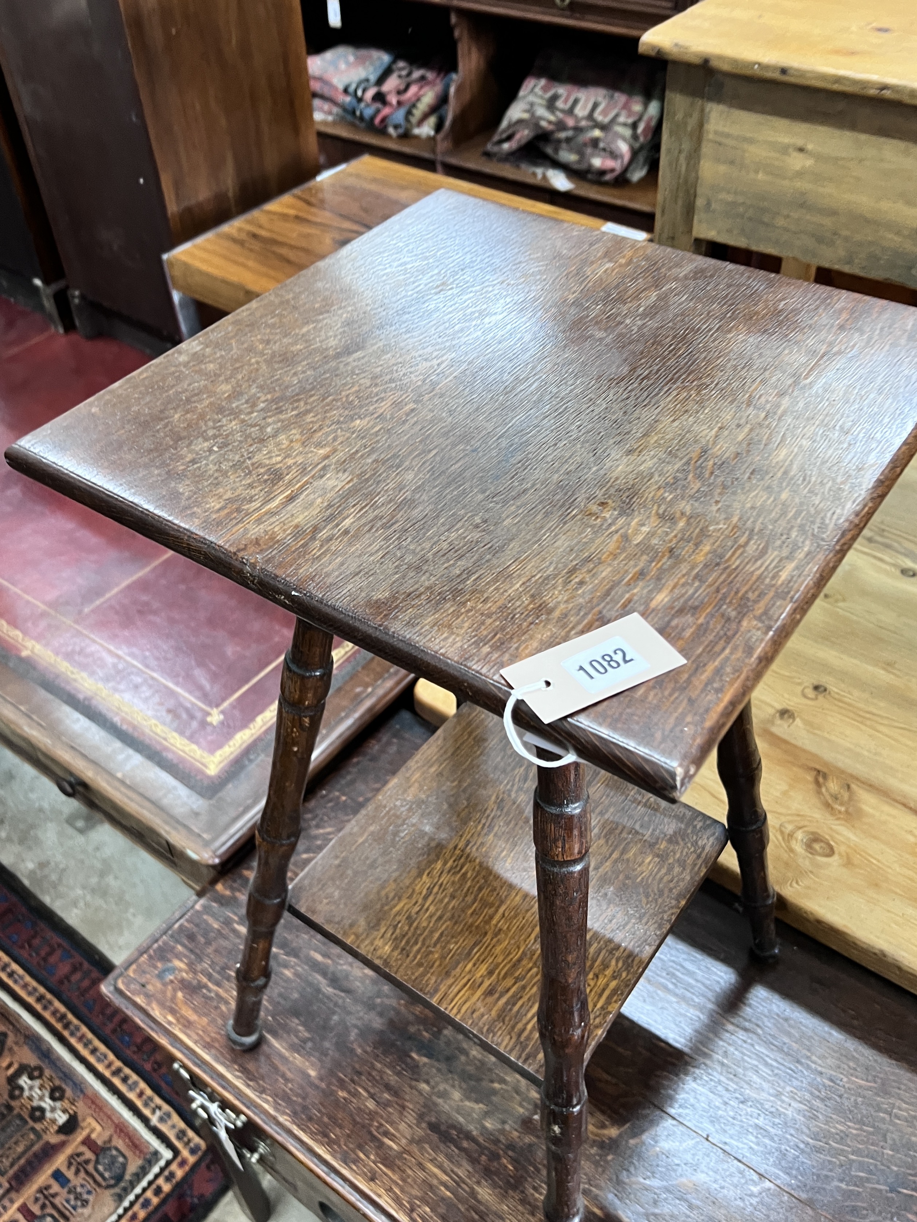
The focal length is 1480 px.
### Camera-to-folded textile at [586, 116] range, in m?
About 2.78 m from the camera.

